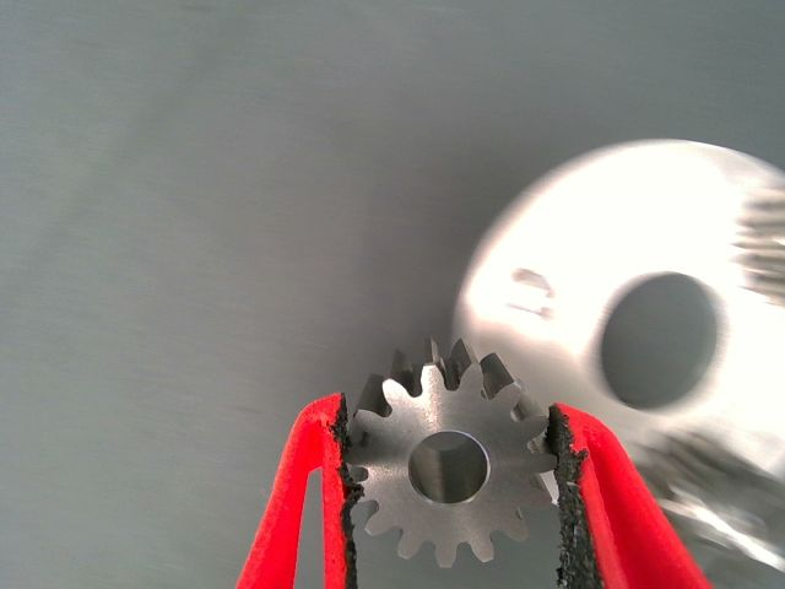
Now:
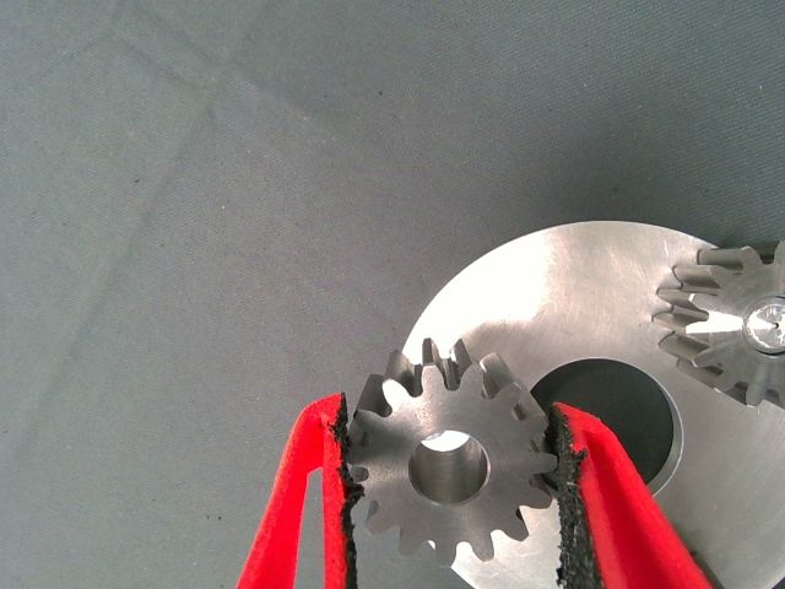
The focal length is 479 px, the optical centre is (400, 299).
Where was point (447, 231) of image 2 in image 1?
[543, 134]
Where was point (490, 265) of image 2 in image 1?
[587, 172]
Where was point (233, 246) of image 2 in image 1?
[307, 110]
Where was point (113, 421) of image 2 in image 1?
[122, 298]
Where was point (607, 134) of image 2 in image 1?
[705, 66]
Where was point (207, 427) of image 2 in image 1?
[245, 313]
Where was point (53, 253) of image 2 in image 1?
[60, 80]
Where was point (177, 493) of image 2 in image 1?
[196, 386]
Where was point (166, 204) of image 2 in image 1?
[228, 47]
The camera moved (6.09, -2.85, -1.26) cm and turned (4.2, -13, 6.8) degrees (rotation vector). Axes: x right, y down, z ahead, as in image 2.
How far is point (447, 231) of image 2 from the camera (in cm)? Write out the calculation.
In image 1: (543, 134)
Lens distortion: small
Without the rotation = (543, 134) rotated by (-4.2, 13, -6.8) degrees = (646, 135)
Parallax in x = 646 - 447 = 199 px
Pixels from centre = 646 - 400 = 246 px
Depth = (focal length × move right - pixels from centre × move ahead) / parallax = (479 × 6.09 - 246 × (-1.26)) / 199 = (2917.11 - (-309.96)) / 199 = 3227.07 / 199 = 16.2 cm
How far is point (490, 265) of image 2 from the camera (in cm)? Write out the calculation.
In image 1: (587, 172)
Lens distortion: small
Without the rotation = (587, 172) rotated by (-4.2, 13, -6.8) degrees = (704, 166)
Parallax in x = 704 - 490 = 214 px
Pixels from centre = 704 - 400 = 304 px
Depth = (focal length × move right - pixels from centre × move ahead) / parallax = (479 × 6.09 - 304 × (-1.26)) / 214 = (2917.11 - (-383.04)) / 214 = 3300.15 / 214 = 15.4 cm
